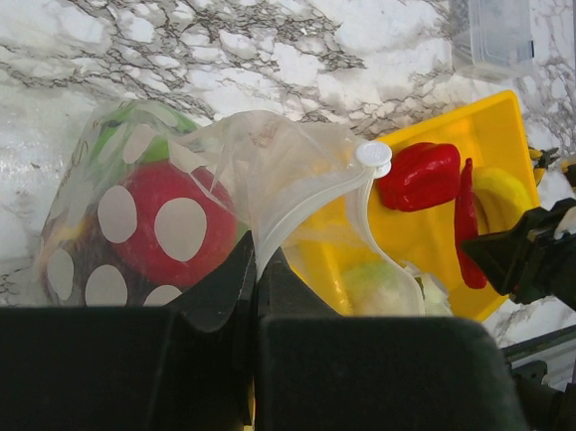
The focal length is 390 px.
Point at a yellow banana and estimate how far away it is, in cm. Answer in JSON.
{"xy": [502, 195], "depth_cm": 48.7}
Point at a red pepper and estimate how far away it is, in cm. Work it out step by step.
Pixel: (423, 180)
Edges: (419, 143), (419, 210)
Size in the image = 210 - 143 = 67 px
Real size ≈ 7.7 cm
Depth = focal length × real size / size in the image = 390 × 7.7 / 67 = 44.8 cm
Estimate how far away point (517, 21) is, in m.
0.566
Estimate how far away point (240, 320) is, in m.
0.075
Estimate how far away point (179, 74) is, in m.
0.341
